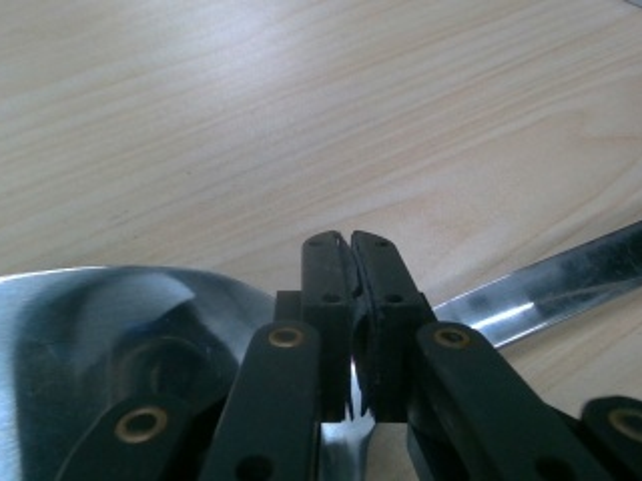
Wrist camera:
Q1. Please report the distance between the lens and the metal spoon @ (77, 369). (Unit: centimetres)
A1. 8.7 centimetres

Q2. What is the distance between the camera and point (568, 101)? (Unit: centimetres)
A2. 16.8 centimetres

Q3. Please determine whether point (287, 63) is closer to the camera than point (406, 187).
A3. No

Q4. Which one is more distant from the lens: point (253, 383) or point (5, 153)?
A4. Point (5, 153)

